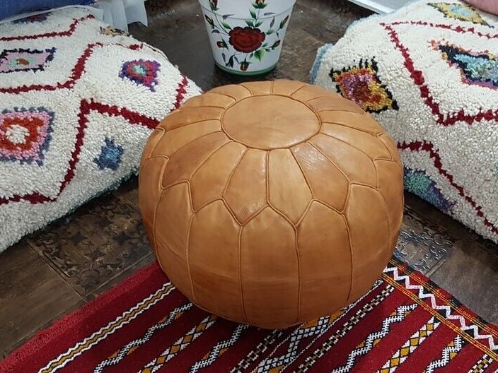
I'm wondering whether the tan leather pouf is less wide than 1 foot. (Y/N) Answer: N
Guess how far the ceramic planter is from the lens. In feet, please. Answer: 7.4 feet
